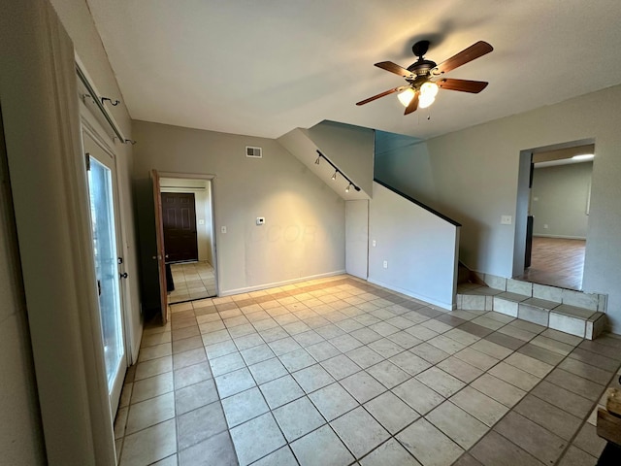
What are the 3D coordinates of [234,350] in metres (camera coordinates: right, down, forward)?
(-0.81, 1.25, 2.71)

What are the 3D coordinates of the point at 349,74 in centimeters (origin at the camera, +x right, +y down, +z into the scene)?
(37, -148, 238)

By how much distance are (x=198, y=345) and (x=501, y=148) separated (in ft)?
15.6

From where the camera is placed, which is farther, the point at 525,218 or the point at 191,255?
the point at 191,255

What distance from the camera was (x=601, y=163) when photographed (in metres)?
2.88

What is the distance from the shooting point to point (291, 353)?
2.63 meters

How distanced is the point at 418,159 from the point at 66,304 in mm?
5212

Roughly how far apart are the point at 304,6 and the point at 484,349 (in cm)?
341

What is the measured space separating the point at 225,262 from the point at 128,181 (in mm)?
1831

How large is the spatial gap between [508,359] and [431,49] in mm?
2917

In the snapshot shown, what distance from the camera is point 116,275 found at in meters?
2.26

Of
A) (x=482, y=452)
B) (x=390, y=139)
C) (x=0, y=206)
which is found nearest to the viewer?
(x=0, y=206)

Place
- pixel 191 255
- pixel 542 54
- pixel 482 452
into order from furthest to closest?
pixel 191 255 → pixel 542 54 → pixel 482 452

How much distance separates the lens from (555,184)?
801 cm

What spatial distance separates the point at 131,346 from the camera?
8.05ft

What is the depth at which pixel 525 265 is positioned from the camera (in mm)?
4375

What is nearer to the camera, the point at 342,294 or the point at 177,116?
the point at 177,116

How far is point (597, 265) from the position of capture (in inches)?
116

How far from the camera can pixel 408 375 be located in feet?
7.49

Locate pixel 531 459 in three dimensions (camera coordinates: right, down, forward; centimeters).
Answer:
(132, 135, 152)

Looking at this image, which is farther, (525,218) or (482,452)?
(525,218)

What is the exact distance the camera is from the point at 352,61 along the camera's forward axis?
2.18 m

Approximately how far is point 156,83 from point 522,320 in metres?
5.06
